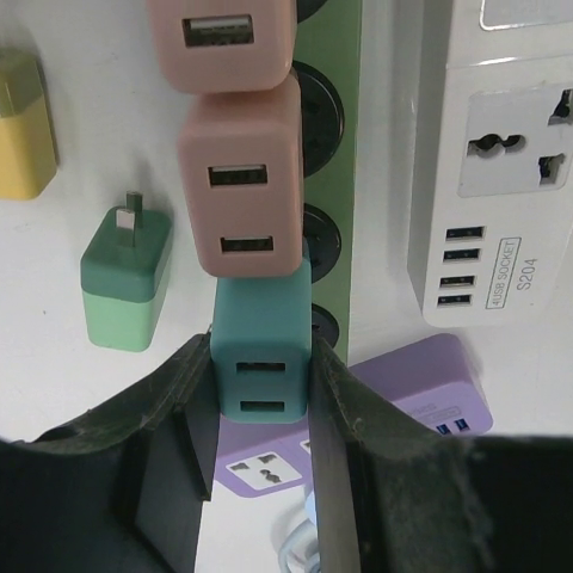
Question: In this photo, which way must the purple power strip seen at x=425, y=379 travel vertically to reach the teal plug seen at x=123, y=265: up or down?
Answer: up

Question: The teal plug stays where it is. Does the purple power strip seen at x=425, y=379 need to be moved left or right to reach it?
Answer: left

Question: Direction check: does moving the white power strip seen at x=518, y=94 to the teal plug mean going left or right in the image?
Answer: left

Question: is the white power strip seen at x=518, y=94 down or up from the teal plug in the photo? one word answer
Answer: up

